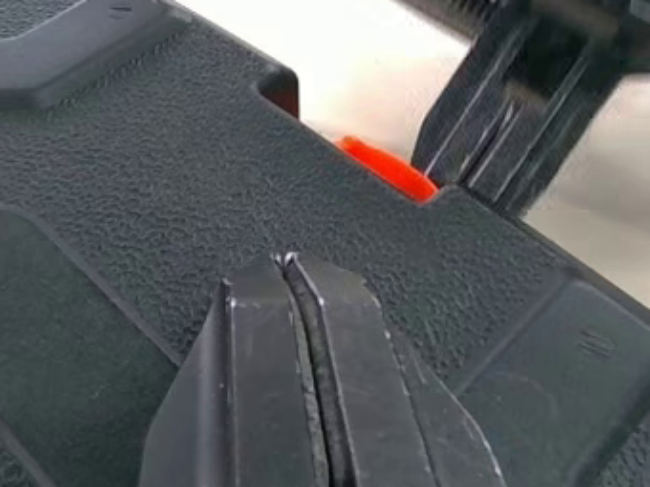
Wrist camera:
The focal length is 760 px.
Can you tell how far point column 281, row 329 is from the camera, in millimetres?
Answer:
75
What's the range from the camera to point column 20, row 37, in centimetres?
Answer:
13.0
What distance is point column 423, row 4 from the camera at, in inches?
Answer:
7.6
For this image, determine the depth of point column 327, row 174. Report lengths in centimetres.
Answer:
12.2
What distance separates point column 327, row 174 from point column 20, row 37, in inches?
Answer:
2.4
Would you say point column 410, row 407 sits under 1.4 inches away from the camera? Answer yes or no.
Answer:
no
